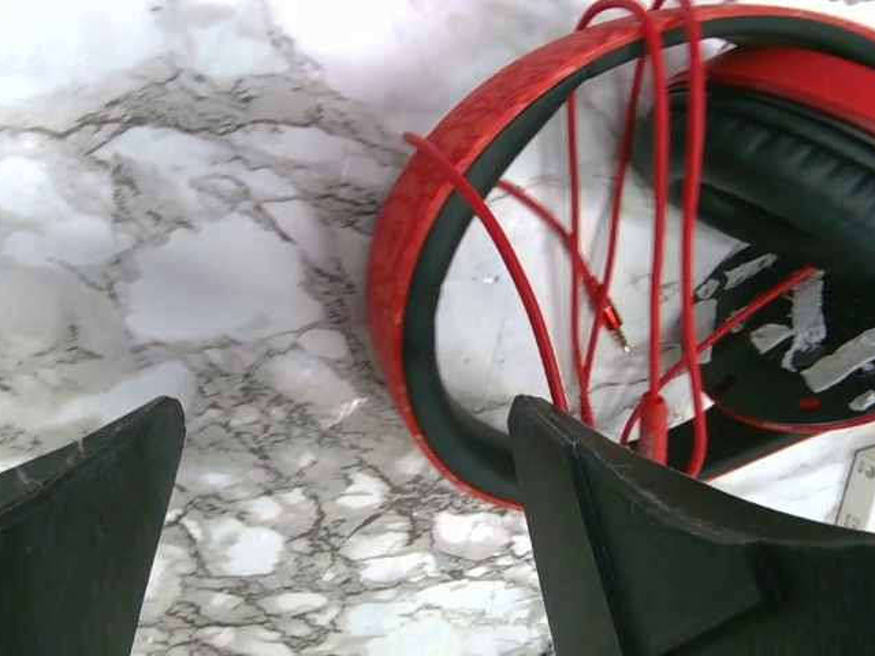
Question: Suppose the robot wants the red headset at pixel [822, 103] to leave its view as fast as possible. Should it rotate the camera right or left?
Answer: left

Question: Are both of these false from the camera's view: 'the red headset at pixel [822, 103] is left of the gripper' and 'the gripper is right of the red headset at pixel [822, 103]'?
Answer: yes

